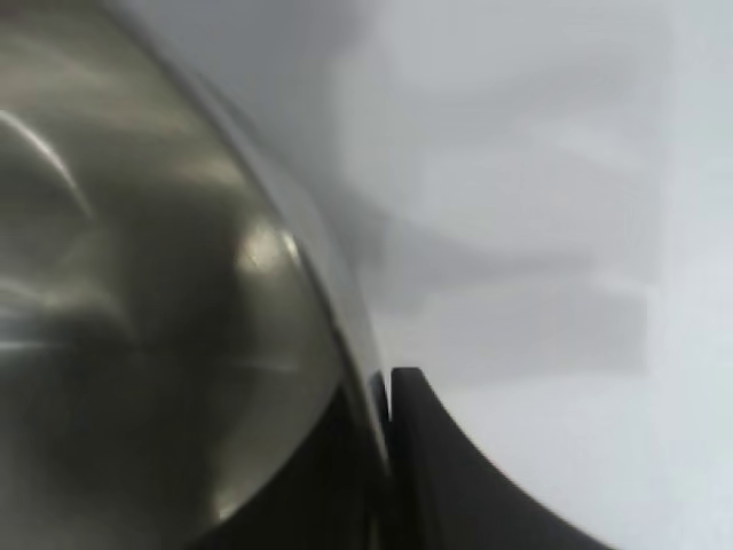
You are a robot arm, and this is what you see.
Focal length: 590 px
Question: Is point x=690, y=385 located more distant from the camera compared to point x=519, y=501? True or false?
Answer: true

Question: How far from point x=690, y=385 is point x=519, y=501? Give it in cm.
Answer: about 10.4 centimeters

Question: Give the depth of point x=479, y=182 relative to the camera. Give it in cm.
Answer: about 16.3 centimeters

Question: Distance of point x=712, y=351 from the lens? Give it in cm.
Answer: about 15.3 centimeters

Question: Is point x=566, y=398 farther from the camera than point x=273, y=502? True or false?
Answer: true

